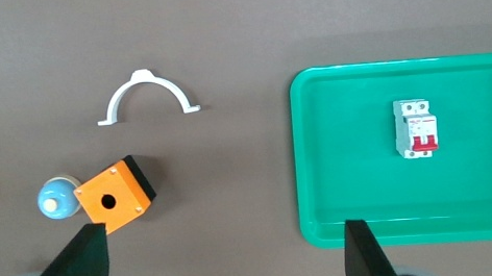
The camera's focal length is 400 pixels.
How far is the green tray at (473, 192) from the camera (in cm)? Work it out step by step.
Real size ≈ 26.2 cm
Edges: (411, 60), (422, 242)
Apparent size = √((422 - 411)² + (242 - 60)²) = 182 px
Depth = focal length · real size / apparent size = 400 · 26.2 / 182 = 57.6 cm
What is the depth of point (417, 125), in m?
0.521
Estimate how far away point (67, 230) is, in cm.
63.4
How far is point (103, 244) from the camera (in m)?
0.146
